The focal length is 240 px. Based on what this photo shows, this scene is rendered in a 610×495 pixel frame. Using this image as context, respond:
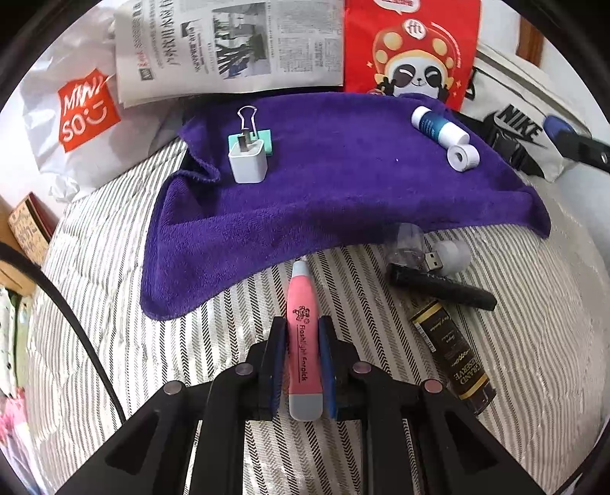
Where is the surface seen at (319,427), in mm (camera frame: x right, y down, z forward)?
(9, 84, 99)

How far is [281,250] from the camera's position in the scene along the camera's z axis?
14.1cm

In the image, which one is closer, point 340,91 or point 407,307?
point 407,307

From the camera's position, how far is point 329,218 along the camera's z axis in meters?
0.13

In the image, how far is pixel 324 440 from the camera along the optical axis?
0.310 feet

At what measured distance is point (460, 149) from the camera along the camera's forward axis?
18.4cm

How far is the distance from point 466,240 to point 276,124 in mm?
233

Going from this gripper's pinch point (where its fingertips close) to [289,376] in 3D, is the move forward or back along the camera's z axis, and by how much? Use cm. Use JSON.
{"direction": "back", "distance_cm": 2.6}

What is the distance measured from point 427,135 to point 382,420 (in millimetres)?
309

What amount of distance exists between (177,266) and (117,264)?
0.09 meters

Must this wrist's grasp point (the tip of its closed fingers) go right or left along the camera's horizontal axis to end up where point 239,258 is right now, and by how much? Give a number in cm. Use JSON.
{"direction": "left", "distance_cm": 3.6}

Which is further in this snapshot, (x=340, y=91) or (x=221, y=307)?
(x=340, y=91)

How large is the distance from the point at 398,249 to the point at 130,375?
7.40 inches

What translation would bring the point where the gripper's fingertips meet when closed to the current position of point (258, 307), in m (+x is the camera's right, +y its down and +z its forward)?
(-0.025, -0.009, 0.004)

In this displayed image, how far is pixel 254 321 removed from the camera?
130 mm

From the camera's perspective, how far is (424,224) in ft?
0.47

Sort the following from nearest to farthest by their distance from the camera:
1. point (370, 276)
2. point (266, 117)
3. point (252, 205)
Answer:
1. point (370, 276)
2. point (252, 205)
3. point (266, 117)

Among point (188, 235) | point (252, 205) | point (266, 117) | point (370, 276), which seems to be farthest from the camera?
point (266, 117)

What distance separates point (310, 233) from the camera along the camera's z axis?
135mm

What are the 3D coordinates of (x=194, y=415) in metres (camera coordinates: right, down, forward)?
(-0.037, 0.053, 0.063)

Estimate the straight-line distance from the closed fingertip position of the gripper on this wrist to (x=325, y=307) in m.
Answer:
0.02

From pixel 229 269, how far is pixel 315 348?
7.0 cm

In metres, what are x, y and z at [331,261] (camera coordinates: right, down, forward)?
(0.020, -0.002, 0.149)

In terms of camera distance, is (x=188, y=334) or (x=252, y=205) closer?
(x=188, y=334)

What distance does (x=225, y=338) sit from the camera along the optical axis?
0.408 feet

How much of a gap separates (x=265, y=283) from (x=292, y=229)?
0.122 feet

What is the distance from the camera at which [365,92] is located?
0.25 m
